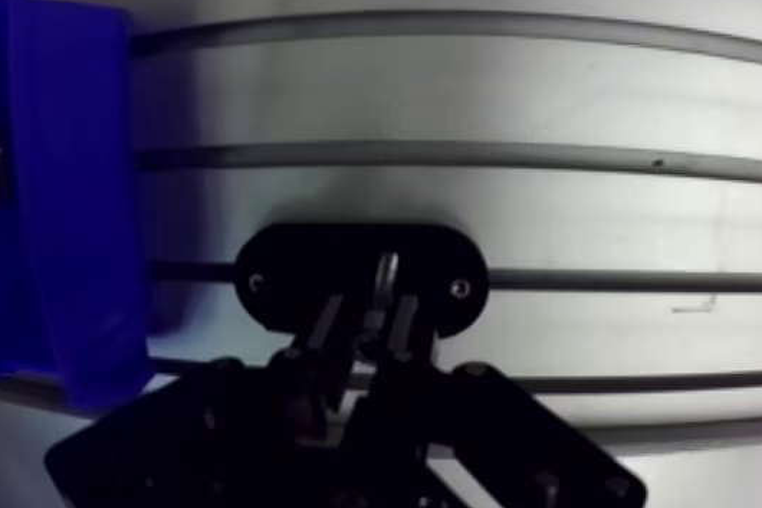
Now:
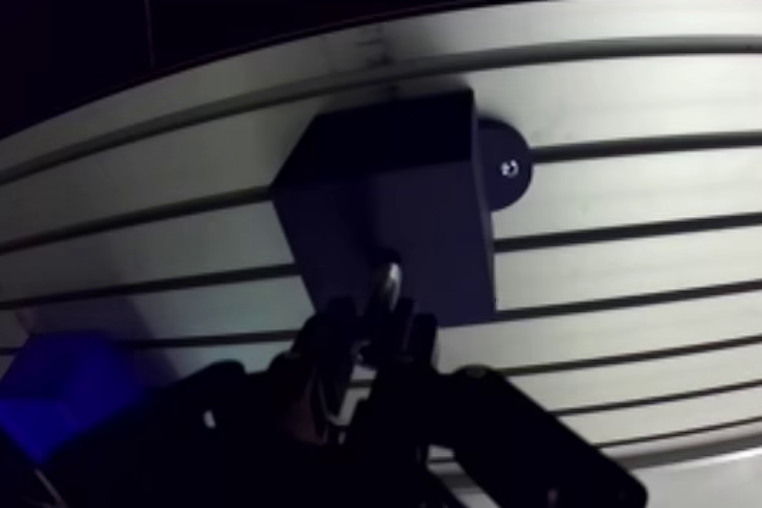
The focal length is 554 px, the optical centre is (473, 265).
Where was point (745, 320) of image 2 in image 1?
out of view
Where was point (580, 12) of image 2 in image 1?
out of view
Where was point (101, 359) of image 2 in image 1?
[106, 34]
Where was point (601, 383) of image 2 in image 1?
out of view
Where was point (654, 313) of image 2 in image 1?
out of view
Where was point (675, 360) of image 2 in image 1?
out of view
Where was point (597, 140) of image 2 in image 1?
out of view
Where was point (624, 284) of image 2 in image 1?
out of view
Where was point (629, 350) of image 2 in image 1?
out of view
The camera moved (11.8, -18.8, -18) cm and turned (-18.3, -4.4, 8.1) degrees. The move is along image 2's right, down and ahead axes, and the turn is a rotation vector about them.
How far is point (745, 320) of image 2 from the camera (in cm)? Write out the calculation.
Match in image 1: out of view, so can't triangulate
Depth by eye ≈ 32.4 cm
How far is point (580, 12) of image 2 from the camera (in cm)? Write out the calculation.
Match in image 1: out of view, so can't triangulate
Depth by eye ≈ 21.3 cm
